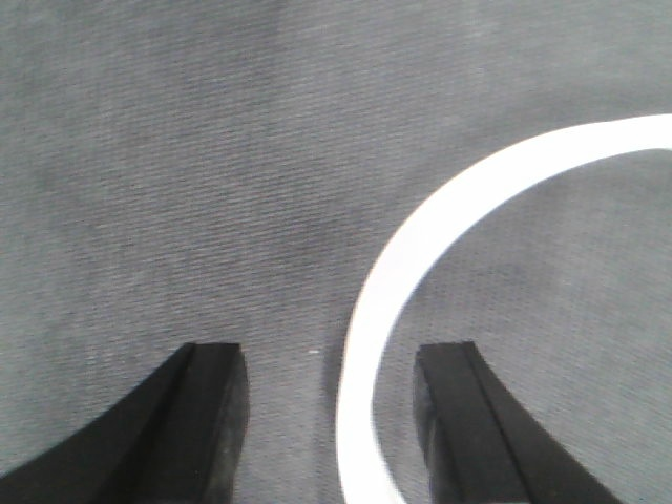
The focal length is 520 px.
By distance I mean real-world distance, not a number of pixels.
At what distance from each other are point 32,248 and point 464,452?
5.16 inches

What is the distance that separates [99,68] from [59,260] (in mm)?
56

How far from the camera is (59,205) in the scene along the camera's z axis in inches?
5.83

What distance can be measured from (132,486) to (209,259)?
0.293ft

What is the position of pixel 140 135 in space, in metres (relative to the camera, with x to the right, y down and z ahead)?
(-0.051, -0.026, 0.146)

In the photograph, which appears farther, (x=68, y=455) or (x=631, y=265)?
(x=631, y=265)

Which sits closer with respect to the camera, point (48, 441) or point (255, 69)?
point (255, 69)

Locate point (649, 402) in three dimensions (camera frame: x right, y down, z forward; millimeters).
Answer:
(96, 51, 153)

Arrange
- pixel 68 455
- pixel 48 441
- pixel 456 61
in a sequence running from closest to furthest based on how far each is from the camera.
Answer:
pixel 68 455 < pixel 456 61 < pixel 48 441

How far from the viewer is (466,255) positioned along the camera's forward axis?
143 mm

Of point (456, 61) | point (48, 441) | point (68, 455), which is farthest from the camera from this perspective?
point (48, 441)

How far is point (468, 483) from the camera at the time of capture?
69mm

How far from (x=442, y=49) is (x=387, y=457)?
11.6cm

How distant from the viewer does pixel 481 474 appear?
71 mm

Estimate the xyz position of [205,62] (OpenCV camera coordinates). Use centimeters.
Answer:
(-3.2, -4.5, 14.2)

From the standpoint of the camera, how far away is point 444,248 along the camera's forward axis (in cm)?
14.1

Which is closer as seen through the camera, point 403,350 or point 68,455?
point 68,455

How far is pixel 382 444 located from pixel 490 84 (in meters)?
0.106

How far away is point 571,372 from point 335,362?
2.75 inches

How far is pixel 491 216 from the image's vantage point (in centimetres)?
14.2

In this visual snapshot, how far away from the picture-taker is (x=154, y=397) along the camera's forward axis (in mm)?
86

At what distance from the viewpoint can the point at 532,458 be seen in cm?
7.2

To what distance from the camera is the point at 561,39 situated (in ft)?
0.447
